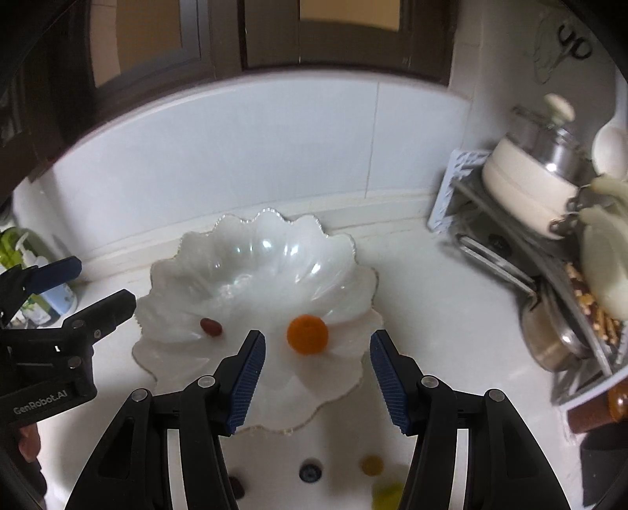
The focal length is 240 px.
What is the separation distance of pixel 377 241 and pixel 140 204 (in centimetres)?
39.0

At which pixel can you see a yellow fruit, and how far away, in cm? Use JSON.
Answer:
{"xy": [372, 464], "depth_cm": 18.2}

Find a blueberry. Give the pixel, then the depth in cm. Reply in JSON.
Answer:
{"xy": [309, 471], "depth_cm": 17.3}

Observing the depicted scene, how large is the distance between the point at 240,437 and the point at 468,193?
424 millimetres

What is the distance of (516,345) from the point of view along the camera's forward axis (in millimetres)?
259

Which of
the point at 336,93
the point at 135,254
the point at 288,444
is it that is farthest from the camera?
the point at 135,254

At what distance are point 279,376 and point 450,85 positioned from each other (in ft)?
1.78

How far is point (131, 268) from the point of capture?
0.35 m

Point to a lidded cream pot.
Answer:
[529, 184]

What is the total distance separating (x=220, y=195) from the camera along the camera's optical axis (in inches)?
12.89

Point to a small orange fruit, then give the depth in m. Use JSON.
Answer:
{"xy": [307, 334], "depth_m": 0.247}

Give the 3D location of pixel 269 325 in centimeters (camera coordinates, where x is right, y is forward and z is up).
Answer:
(-5.8, 28.8, -6.8)

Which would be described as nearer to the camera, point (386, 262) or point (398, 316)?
point (398, 316)

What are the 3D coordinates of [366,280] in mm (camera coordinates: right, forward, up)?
(53, 263, -12)

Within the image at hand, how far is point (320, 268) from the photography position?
1.035 ft

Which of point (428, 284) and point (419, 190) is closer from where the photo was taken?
point (428, 284)

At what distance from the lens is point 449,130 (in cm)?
31.6

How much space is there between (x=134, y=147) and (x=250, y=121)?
0.17 metres

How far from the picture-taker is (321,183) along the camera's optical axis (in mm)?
356

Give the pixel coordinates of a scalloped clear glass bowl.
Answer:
[267, 219]

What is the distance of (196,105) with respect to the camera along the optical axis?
21.7cm

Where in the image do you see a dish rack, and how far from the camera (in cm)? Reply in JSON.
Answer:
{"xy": [463, 188], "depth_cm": 29.4}

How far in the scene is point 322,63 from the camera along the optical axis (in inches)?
10.23
